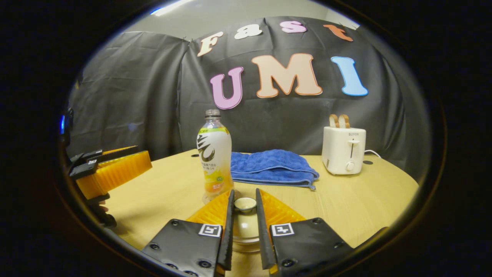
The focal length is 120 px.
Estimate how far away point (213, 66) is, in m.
0.804
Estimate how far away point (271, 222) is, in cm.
7.0
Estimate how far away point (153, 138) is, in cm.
78.3
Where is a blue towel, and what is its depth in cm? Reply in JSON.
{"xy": [275, 167], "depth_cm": 35.1}
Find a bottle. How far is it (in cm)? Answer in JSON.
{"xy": [214, 143], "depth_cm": 20.0}
